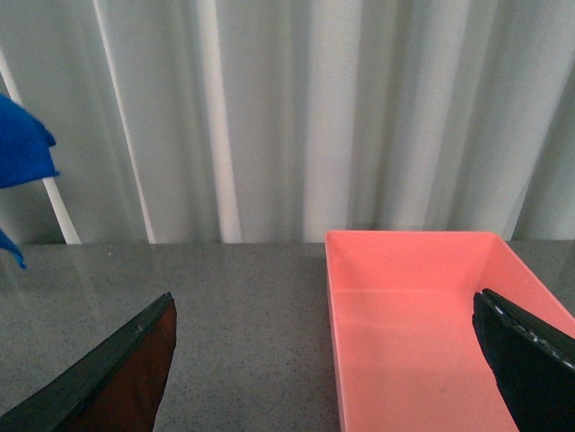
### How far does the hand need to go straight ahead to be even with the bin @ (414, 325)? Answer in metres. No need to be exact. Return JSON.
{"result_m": 0.28}

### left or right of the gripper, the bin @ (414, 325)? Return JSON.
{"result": "right"}

